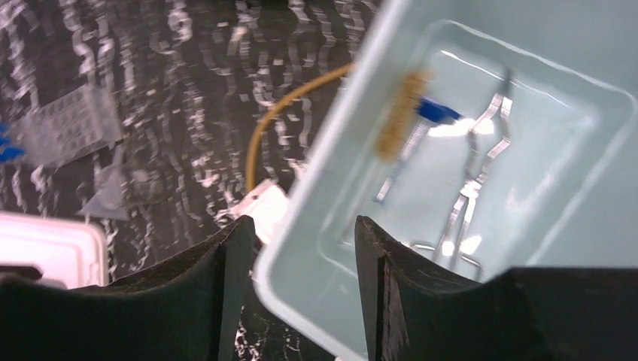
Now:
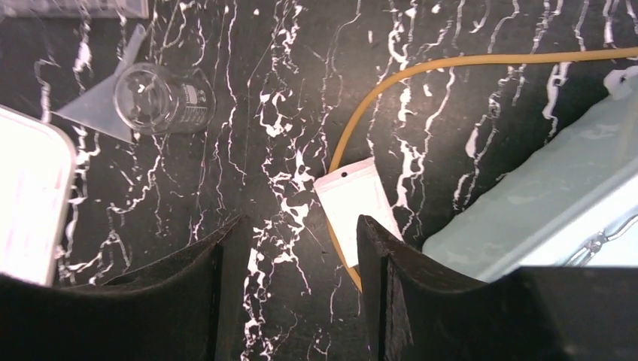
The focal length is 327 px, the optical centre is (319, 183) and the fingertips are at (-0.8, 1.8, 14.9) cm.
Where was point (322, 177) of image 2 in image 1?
[239, 203]
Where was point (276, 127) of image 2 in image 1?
[208, 179]
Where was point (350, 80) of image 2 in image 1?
[243, 130]
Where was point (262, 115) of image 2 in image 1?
[197, 175]
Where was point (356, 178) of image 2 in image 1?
[266, 197]
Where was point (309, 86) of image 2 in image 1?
[219, 145]
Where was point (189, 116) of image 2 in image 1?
[157, 189]
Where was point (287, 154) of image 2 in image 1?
[219, 196]
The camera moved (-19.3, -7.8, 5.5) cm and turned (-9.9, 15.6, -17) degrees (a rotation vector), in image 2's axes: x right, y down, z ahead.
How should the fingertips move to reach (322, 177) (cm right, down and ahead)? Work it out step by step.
Same point in image 1: (239, 203)
Lens distortion: small
Without the rotation = (239, 203) rotated by (9.9, -15.6, 17) degrees = (141, 104)
Parallax in x = 141 - 322 = -181 px
Pixels from centre = 141 - 319 = -178 px
Depth = (focal length × move right - pixels from centre × move ahead) / parallax = (327 × (-19.3) - (-178) × 5.5) / (-181) = (-6311.1 - (-979)) / (-181) = -5332.1 / (-181) = 29.5 cm
Right of the camera = (x - centre x) × depth / focal length = (322 - 319) × 29.5 / 327 = 0.3 cm
Down from the camera = (y - centre y) × depth / focal length = (177 - 183) × 29.5 / 327 = -0.5 cm
From the fingertips = (right, down, depth) - fingertips = (0.3, -0.5, 29.5) - (-0.8, 1.8, 14.9) = (1.1, -2.3, 14.6) cm
Between the fingers? no
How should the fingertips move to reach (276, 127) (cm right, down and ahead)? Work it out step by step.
Same point in image 1: (208, 179)
Lens distortion: small
Without the rotation = (208, 179) rotated by (9.9, -15.6, 17) degrees = (108, 64)
Parallax in x = 108 - 276 = -168 px
Pixels from centre = 108 - 319 = -211 px
Depth = (focal length × move right - pixels from centre × move ahead) / parallax = (327 × (-19.3) - (-211) × 5.5) / (-168) = (-6311.1 - (-1160.5)) / (-168) = -5150.6 / (-168) = 30.7 cm
Right of the camera = (x - centre x) × depth / focal length = (276 - 319) × 30.7 / 327 = -4.0 cm
Down from the camera = (y - centre y) × depth / focal length = (127 - 183) × 30.7 / 327 = -5.3 cm
From the fingertips = (right, down, depth) - fingertips = (-4.0, -5.3, 30.7) - (-0.8, 1.8, 14.9) = (-3.2, -7.1, 15.8) cm
Between the fingers? no
